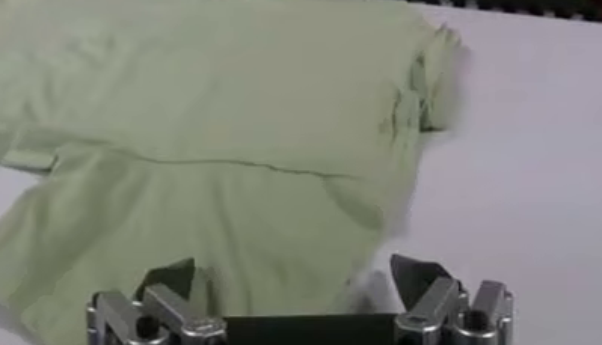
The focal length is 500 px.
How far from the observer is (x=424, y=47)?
49.1 cm

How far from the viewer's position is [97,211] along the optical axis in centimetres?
27.5

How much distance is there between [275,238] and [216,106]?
157 mm

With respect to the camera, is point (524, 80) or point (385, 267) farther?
point (524, 80)

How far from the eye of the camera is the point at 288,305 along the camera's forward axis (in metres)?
0.234

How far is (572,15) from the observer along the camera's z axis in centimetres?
142.8

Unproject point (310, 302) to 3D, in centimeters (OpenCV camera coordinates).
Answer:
(0.4, 6.1, 23.5)

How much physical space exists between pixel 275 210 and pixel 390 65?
23.0 centimetres

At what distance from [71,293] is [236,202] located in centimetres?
10.1

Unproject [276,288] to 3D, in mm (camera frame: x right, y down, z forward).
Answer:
(-12, 56, 241)

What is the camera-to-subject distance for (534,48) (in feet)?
1.757

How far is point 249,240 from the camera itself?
0.266m

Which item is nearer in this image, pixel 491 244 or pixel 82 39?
pixel 491 244

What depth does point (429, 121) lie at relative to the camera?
382mm

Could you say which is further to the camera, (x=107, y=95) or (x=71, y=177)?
(x=107, y=95)

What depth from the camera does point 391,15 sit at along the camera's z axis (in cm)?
56.0

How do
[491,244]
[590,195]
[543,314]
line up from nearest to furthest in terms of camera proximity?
[543,314] → [491,244] → [590,195]

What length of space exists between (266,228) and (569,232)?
0.570 ft

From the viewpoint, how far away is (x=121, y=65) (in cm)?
43.4

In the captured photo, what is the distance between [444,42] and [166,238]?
13.87 inches

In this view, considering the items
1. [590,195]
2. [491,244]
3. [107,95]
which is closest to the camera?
[491,244]

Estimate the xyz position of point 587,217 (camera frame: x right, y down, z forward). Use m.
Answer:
(0.171, 0.027, 0.305)

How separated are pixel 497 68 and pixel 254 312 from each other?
0.357 m
